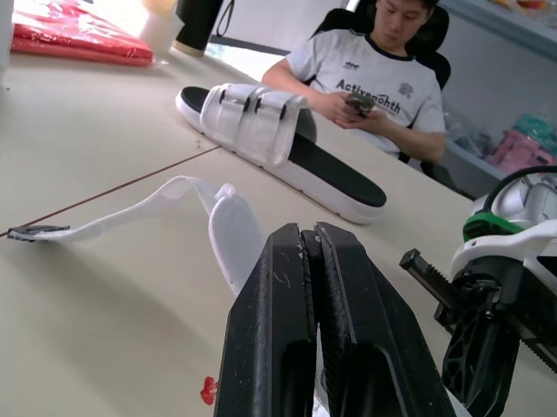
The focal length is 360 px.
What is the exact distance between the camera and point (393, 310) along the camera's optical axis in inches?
2.57

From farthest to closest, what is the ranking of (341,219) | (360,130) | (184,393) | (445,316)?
(360,130) → (341,219) → (445,316) → (184,393)

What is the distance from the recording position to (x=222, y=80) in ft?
1.935

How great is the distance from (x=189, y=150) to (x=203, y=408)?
25.1cm

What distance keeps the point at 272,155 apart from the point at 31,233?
0.234 metres

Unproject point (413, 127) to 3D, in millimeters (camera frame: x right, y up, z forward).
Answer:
(418, 250, 1103)

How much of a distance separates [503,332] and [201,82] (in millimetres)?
493

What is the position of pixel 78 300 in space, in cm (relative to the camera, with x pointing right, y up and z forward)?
(-10.2, -4.7, 17.9)

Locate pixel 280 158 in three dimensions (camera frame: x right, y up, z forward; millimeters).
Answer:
(2, 52, 371)

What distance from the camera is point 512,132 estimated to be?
130.7cm

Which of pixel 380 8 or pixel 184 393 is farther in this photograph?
pixel 380 8

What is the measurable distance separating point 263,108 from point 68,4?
0.353m

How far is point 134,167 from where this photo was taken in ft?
0.953

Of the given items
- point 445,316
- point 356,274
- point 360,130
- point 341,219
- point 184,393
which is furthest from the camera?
point 360,130

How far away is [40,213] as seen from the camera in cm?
21.1

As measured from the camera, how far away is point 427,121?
1087 mm

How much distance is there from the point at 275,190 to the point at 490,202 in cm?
18.8

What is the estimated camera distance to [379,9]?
1.019m

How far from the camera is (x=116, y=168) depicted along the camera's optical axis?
0.920 feet

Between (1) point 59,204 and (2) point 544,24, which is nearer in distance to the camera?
(1) point 59,204

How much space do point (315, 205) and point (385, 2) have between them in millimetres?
884

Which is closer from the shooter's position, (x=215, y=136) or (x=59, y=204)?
(x=59, y=204)

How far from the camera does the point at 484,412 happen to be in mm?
165
